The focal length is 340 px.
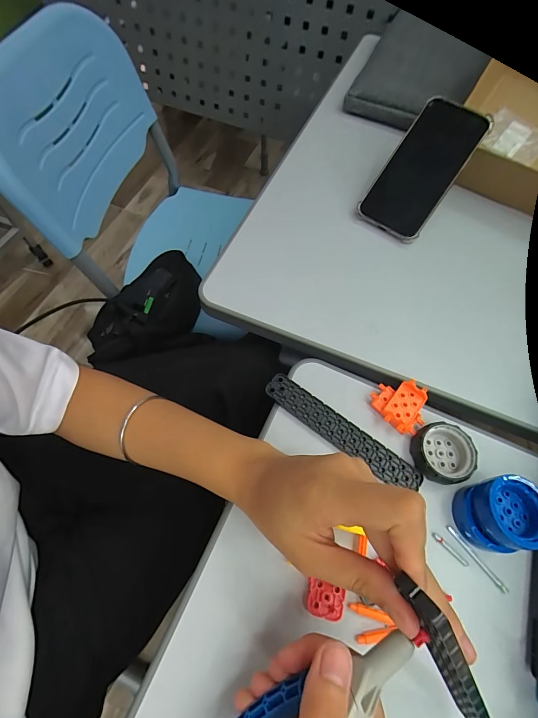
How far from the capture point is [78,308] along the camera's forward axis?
3.371ft

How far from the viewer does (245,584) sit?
243 millimetres

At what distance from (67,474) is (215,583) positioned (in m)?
0.223

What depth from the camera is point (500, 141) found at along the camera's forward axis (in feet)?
1.554

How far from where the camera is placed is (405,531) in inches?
5.57

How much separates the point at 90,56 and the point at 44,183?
262 mm

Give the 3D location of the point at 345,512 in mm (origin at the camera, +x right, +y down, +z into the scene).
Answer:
(36, 71, 156)

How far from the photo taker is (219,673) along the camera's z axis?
22.0 cm

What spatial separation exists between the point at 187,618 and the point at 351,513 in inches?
6.49

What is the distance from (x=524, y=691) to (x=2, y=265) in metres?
1.471

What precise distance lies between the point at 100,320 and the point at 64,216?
0.208 metres

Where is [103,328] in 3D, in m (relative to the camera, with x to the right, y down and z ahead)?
(-0.336, -0.062, 0.681)

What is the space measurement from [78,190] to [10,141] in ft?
0.389

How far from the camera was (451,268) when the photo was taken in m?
0.434

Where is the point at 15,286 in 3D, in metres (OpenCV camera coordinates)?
(-0.873, -0.250, 1.153)

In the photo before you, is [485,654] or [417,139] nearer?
[485,654]

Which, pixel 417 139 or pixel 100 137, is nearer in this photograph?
pixel 417 139

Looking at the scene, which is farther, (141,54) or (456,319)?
(141,54)

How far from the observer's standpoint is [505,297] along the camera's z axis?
45.7 centimetres

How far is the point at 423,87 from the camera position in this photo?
0.468 meters

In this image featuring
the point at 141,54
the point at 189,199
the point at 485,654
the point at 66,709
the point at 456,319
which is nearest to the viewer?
the point at 485,654

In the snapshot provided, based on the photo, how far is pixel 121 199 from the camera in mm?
1301

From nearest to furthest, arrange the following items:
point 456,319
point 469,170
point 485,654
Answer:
1. point 485,654
2. point 469,170
3. point 456,319
